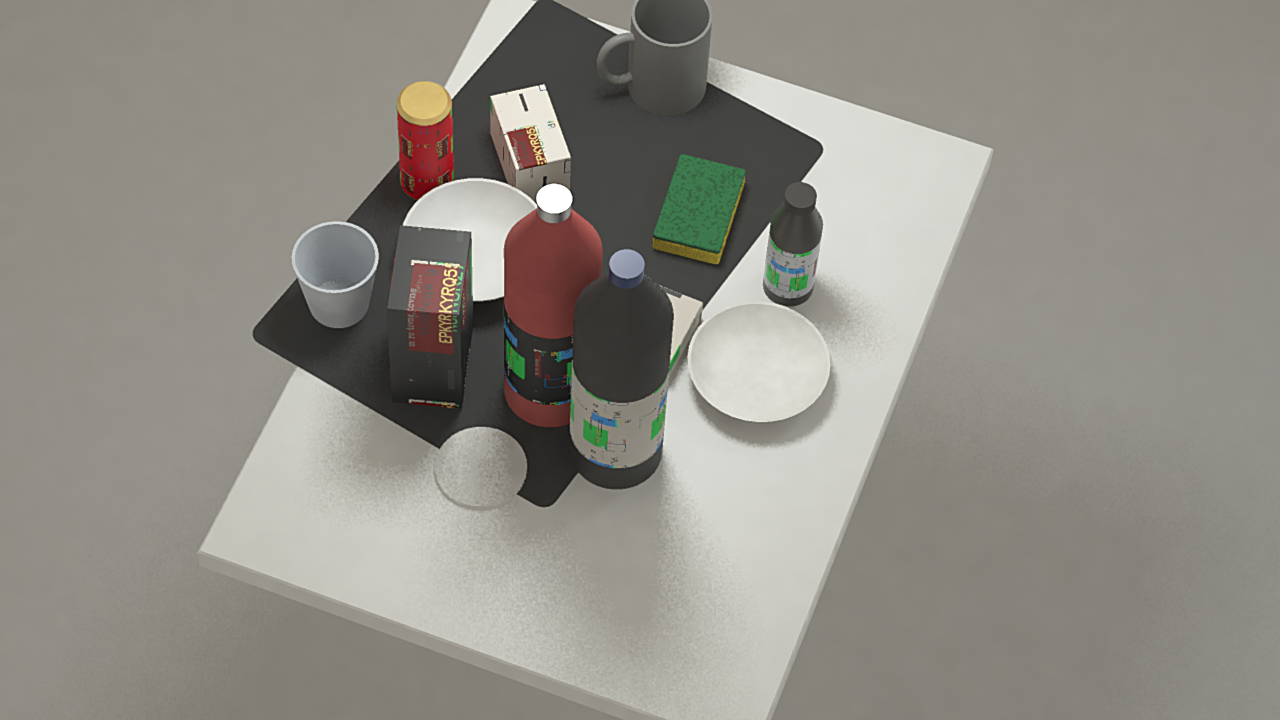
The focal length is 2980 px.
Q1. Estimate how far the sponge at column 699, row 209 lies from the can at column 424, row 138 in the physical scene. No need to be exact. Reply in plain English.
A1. The vector from the can at column 424, row 138 to the sponge at column 699, row 209 has a length of 0.3 meters.

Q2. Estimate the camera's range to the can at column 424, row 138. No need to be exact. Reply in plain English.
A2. The can at column 424, row 138 lies at roughly 2.9 meters from the camera.

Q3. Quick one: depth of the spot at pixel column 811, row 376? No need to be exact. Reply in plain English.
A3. Relative to the camera, the spot at pixel column 811, row 376 sits at a depth of 2.9 meters.

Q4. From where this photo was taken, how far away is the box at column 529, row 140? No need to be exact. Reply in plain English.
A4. In this image, the depth of the box at column 529, row 140 is roughly 2.9 meters.

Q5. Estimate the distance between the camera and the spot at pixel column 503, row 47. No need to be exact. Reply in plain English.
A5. The camera is separated from the spot at pixel column 503, row 47 by 3.1 meters.

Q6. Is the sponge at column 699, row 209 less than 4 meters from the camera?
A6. Yes

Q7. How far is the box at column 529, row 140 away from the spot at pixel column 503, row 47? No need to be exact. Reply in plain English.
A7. Straight-line distance, the box at column 529, row 140 to the spot at pixel column 503, row 47: 0.2 meters.

